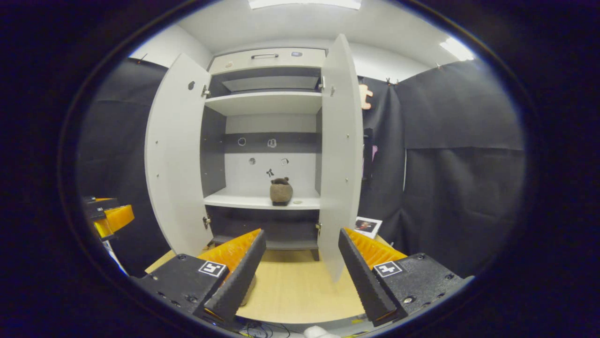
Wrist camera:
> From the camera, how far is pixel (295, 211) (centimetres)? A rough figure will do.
Pixel (295, 211) sits about 78 cm away.
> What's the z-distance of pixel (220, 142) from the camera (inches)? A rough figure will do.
Looks like 26 in.
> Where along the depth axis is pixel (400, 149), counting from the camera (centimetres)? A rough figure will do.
Roughly 103 cm from the viewpoint.
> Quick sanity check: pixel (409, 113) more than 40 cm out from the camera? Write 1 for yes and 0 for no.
1
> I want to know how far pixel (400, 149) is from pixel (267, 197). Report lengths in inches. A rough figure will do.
It's about 43 in.
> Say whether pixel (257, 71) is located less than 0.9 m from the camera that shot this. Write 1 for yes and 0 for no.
1
